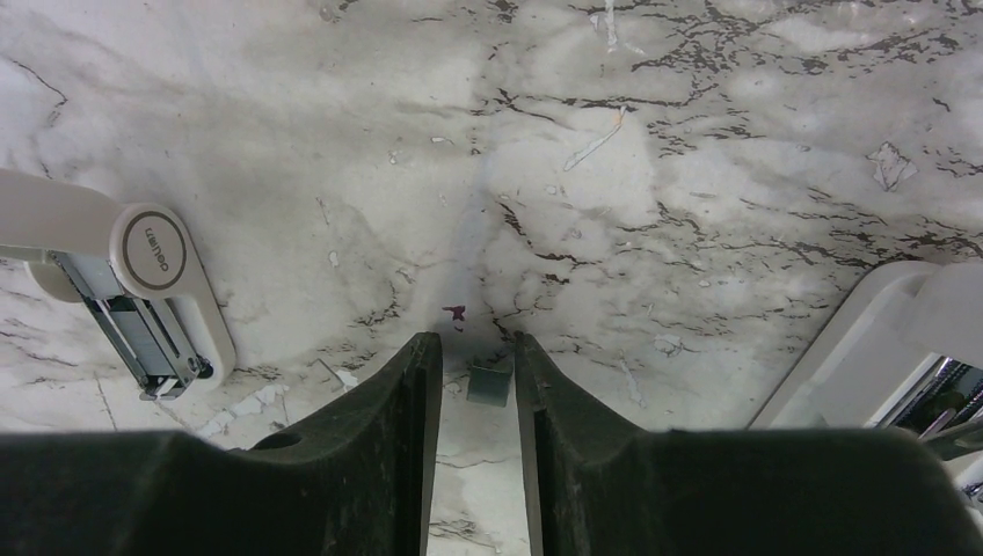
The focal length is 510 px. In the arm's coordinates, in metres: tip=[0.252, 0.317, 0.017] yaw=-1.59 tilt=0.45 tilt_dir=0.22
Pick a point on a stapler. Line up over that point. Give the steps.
Stapler: pixel (107, 254)
Where the gripper would land: (478, 339)
Offset right in the picture ≈ -0.086 m
Offset up in the picture ≈ 0.036 m
Picture right, in the arm's axes = (cos(yaw), sin(yaw)) = (cos(-1.59), sin(-1.59)) = (-0.019, -1.000)
Picture up, in the arm's axes = (-sin(yaw), cos(yaw)) = (1.000, -0.019)
Move = offset right × picture right + offset up × picture up = -0.086 × (-0.019, -1.000) + 0.036 × (1.000, -0.019) = (0.038, 0.085) m
Goal = tip + move = (0.252, 0.317) + (0.038, 0.085) = (0.290, 0.402) m
Distance to move = √(0.038² + 0.085²) = 0.093 m
Lined up already (within 0.02 m)? 0.093 ≥ 0.02, so no
